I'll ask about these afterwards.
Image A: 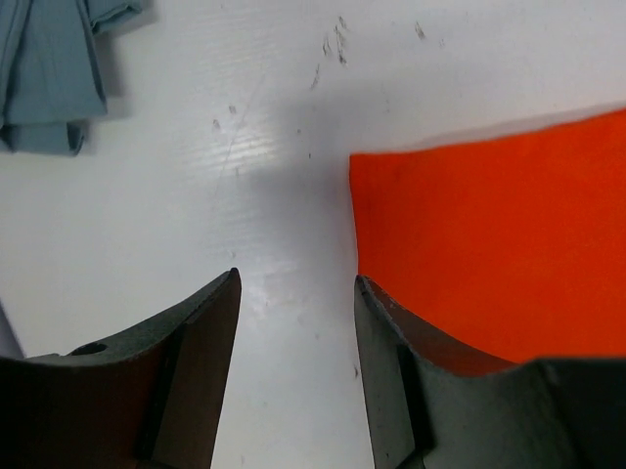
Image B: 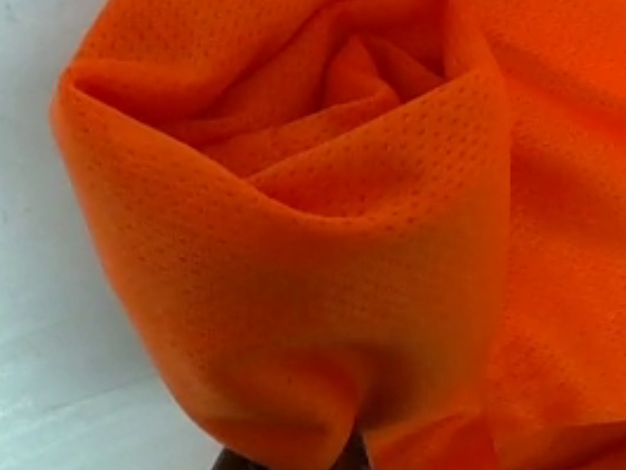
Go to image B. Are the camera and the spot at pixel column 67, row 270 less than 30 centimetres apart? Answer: Yes
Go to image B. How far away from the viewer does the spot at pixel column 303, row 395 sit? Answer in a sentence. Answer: From where the picture was taken, the spot at pixel column 303, row 395 is about 12.5 centimetres away.
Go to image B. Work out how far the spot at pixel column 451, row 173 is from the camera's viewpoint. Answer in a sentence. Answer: The spot at pixel column 451, row 173 appears at a camera distance of 12.4 centimetres.
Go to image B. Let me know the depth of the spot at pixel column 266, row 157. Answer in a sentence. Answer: The spot at pixel column 266, row 157 lies at roughly 13.1 centimetres from the camera.
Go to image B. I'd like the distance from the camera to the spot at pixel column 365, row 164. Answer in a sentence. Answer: The distance between the lens and the spot at pixel column 365, row 164 is 12.4 centimetres.
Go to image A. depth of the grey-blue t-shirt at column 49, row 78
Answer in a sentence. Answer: Along the camera's viewing axis, the grey-blue t-shirt at column 49, row 78 is 18.4 centimetres out.
